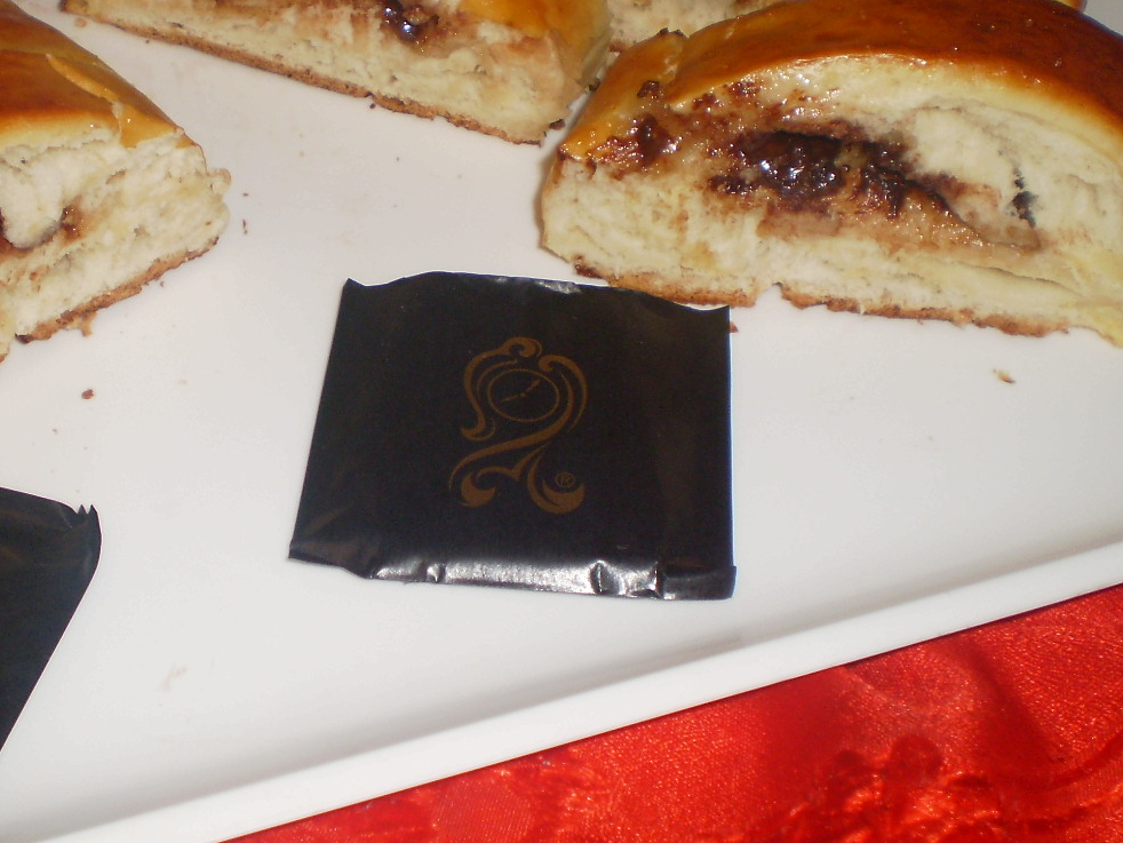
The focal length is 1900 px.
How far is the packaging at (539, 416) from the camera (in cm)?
25.7
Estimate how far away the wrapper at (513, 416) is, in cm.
25.7
